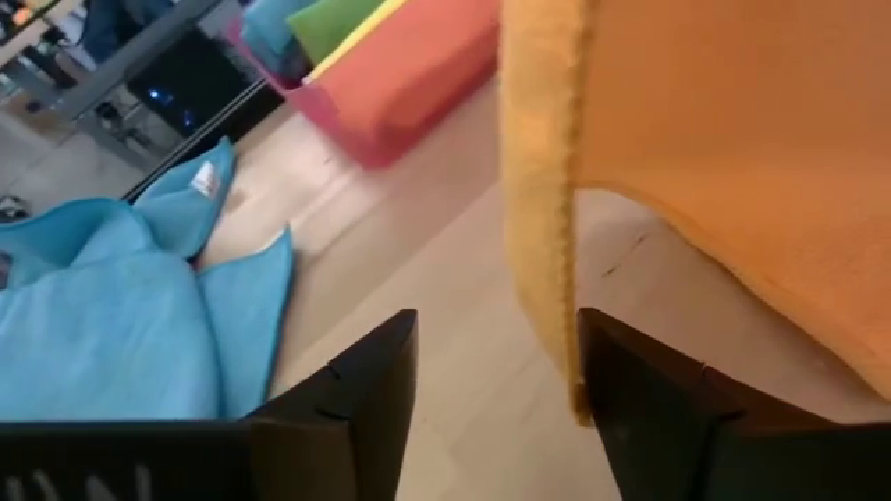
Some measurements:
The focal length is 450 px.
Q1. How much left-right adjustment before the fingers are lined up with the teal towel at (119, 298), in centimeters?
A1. left by 20.1 cm

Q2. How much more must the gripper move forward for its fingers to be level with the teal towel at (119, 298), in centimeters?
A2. roughly 13.5 cm

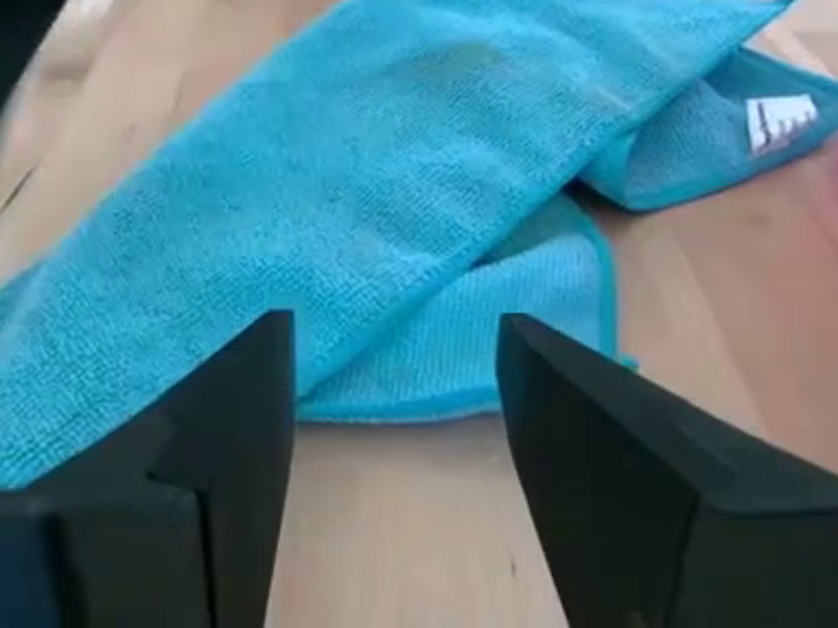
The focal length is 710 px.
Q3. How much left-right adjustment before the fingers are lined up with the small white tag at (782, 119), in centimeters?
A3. right by 15.0 cm

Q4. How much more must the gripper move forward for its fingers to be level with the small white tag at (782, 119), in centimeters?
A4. roughly 16.1 cm

